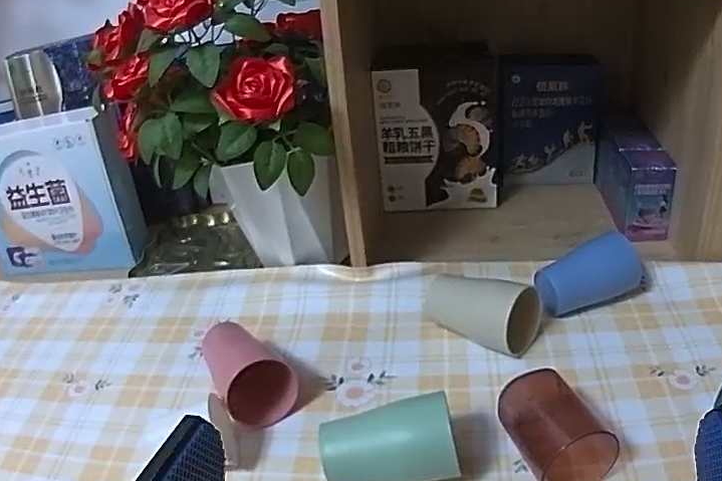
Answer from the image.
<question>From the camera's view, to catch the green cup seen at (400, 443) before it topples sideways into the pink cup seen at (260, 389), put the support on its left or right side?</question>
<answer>Left.</answer>
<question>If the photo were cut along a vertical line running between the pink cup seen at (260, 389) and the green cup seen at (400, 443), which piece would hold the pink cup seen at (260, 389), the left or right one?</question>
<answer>Left.</answer>
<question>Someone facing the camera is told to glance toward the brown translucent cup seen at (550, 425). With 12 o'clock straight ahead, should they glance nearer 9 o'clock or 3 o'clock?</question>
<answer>9 o'clock.</answer>
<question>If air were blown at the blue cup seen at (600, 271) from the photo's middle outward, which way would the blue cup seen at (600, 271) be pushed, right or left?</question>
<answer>Right.</answer>
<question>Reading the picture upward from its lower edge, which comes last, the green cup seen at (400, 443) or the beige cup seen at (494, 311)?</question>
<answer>The beige cup.</answer>
